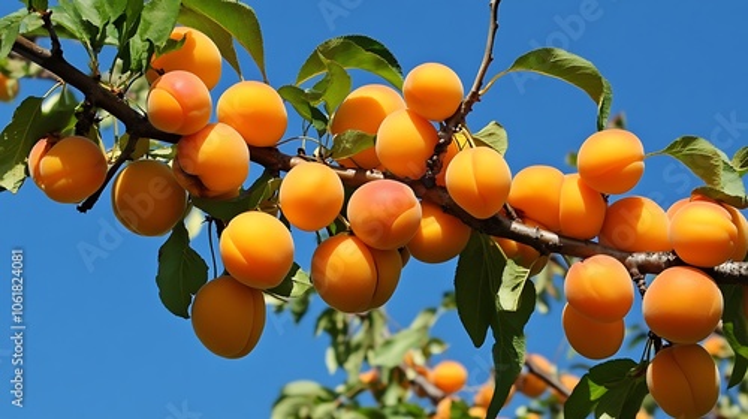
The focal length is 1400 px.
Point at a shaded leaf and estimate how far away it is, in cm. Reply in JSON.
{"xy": [569, 75], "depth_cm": 79.7}
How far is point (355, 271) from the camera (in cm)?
74.5
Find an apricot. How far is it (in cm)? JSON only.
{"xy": [353, 274], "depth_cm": 74.5}
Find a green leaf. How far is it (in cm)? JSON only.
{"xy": [477, 286], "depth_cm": 81.2}
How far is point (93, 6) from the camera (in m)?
0.77
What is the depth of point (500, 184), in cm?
74.1
